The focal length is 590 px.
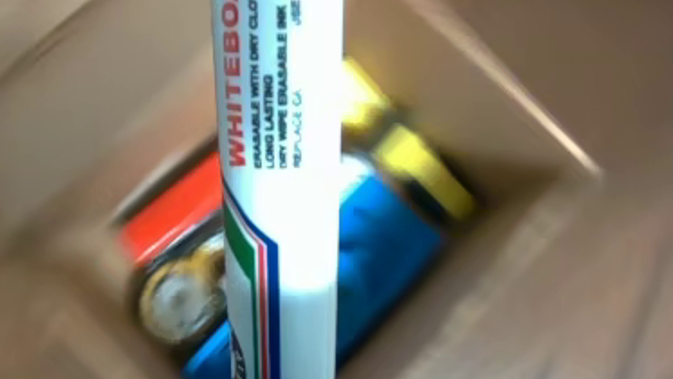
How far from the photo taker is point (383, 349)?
30.2 cm

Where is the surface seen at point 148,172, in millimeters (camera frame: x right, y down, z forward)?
(-104, -9, 314)

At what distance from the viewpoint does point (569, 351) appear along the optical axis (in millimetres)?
332

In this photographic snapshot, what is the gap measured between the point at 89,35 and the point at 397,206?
198mm

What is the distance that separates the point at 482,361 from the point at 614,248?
0.10 m

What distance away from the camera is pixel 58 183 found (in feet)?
1.00

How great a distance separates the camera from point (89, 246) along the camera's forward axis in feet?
0.99

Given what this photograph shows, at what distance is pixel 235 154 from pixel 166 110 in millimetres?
273

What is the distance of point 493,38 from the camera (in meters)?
0.36

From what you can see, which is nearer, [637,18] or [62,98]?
[62,98]

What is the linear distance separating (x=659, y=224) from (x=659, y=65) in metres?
0.10

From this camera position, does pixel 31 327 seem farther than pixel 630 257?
No

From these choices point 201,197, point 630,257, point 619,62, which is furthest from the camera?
point 619,62

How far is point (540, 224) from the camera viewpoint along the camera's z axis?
13.56 inches

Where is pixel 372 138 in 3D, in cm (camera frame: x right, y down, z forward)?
(1.8, -2.8, 32.5)

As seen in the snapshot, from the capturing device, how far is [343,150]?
0.32m

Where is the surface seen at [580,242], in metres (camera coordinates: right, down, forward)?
(0.136, 0.031, 0.346)

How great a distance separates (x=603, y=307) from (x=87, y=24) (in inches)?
13.06

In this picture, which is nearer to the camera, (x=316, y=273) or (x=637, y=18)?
(x=316, y=273)

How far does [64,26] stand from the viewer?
0.32m

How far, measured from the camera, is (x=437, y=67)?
0.892 ft

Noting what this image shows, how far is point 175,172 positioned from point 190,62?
70 millimetres

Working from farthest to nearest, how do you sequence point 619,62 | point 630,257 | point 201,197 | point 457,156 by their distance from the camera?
point 619,62, point 630,257, point 457,156, point 201,197
